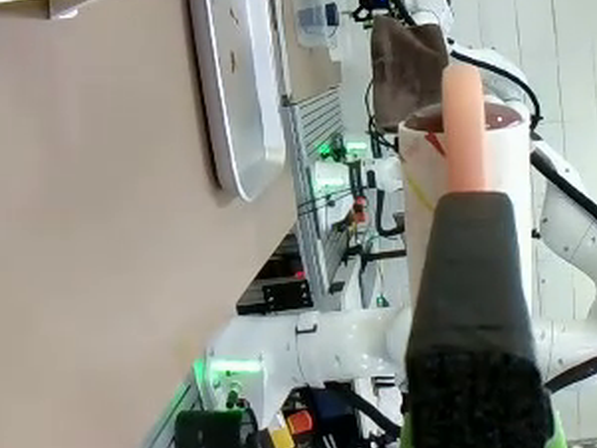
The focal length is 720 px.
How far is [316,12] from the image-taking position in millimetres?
2284

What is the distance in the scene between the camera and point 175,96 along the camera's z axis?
28.68 inches

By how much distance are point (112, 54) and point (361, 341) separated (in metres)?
0.648

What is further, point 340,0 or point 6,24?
point 340,0

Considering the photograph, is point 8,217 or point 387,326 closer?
point 8,217

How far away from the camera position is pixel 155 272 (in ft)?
2.098

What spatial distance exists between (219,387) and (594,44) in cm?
321.4

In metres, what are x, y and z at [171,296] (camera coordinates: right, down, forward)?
(-0.121, 0.067, 0.671)

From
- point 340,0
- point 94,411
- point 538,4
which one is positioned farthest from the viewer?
point 538,4

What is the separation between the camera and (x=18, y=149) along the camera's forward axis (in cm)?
43.9

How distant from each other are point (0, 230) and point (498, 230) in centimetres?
35.9

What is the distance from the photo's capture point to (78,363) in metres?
0.486

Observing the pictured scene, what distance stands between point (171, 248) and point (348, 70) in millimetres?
3014

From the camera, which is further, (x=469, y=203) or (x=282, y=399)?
(x=282, y=399)

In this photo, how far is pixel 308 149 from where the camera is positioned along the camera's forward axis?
2300 millimetres

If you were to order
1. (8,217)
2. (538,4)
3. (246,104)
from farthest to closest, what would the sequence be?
(538,4), (246,104), (8,217)

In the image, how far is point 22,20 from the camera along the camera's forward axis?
0.448m

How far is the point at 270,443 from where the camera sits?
121.7cm

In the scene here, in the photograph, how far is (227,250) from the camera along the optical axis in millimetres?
848

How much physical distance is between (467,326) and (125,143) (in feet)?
1.773

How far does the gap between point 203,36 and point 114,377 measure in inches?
15.81

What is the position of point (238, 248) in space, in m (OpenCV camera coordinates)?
(-0.074, 0.030, 0.891)

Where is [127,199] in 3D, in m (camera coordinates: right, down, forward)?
(-0.145, -0.021, 0.600)
